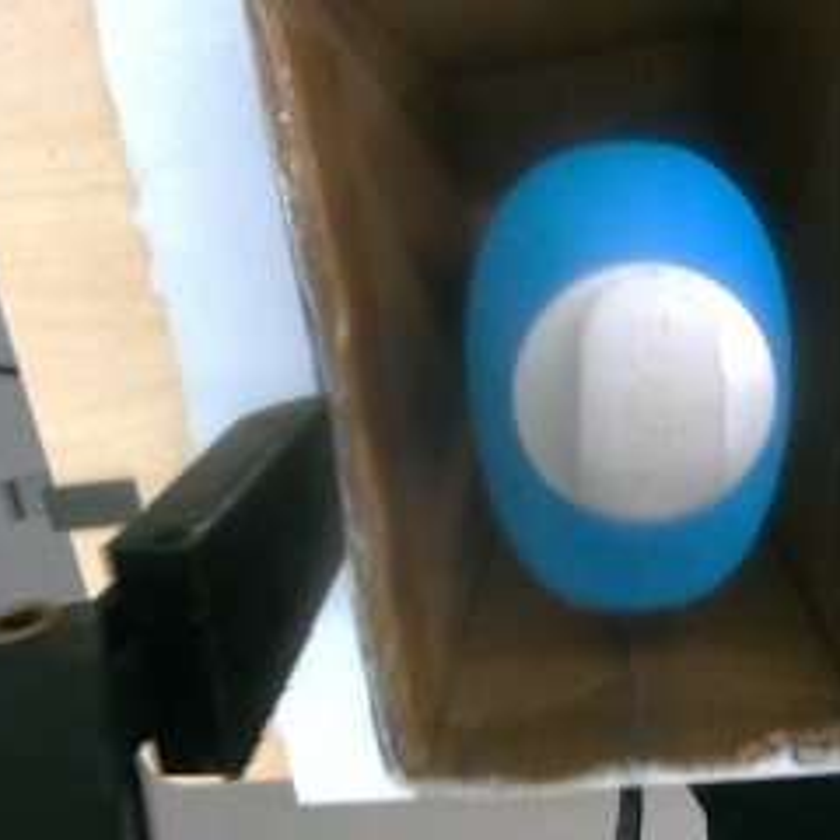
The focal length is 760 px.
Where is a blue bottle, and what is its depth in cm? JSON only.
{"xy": [628, 211], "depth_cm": 9.6}
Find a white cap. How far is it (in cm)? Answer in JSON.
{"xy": [645, 418], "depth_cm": 8.9}
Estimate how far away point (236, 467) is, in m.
0.08
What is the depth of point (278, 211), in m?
0.29
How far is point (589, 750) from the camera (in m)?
0.15
